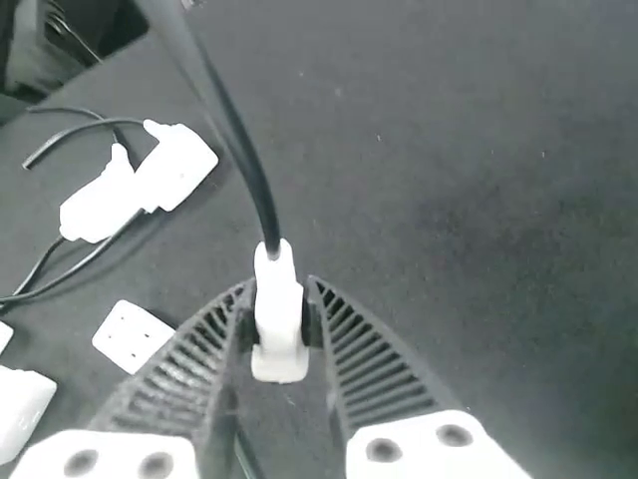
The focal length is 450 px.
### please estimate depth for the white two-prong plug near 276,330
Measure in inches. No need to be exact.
5

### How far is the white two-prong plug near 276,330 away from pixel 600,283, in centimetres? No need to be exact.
16

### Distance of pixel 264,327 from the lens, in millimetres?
124

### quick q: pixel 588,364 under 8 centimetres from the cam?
No

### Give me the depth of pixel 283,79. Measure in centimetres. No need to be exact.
31

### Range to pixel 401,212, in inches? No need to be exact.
10

